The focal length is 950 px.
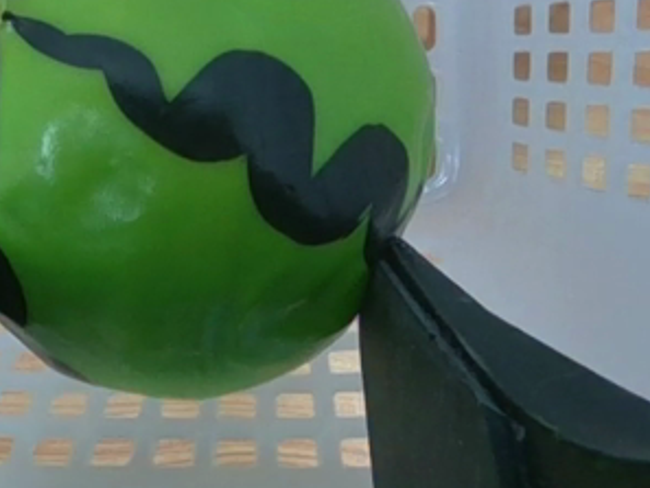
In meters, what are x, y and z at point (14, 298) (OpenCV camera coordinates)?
(-0.042, 0.008, 0.124)

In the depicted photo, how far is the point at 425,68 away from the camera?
0.140 meters

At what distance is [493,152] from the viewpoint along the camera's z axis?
0.233m

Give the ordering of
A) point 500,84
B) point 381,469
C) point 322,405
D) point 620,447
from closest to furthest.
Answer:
point 620,447
point 381,469
point 322,405
point 500,84

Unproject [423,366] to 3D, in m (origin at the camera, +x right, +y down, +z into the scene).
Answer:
(0.010, 0.013, 0.108)

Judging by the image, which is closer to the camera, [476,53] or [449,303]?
[449,303]

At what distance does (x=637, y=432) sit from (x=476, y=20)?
16.8 cm

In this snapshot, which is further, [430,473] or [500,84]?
[500,84]

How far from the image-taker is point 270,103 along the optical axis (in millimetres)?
115

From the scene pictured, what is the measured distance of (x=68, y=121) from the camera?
0.111 meters

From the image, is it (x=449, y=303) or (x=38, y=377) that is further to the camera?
(x=38, y=377)

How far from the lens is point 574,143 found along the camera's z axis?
201 millimetres

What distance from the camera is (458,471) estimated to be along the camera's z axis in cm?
9.8

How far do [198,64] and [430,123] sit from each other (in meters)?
0.043

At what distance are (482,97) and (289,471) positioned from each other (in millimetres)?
116

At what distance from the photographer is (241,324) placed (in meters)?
0.124

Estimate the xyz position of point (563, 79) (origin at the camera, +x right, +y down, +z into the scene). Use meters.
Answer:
(0.048, -0.034, 0.203)

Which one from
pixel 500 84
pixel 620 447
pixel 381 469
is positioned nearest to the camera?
pixel 620 447

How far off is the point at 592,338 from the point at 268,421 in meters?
0.072

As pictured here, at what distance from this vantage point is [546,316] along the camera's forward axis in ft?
0.703

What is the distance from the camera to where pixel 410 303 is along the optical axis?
0.384 ft

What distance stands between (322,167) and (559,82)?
3.93 inches

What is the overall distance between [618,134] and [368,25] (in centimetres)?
7.8
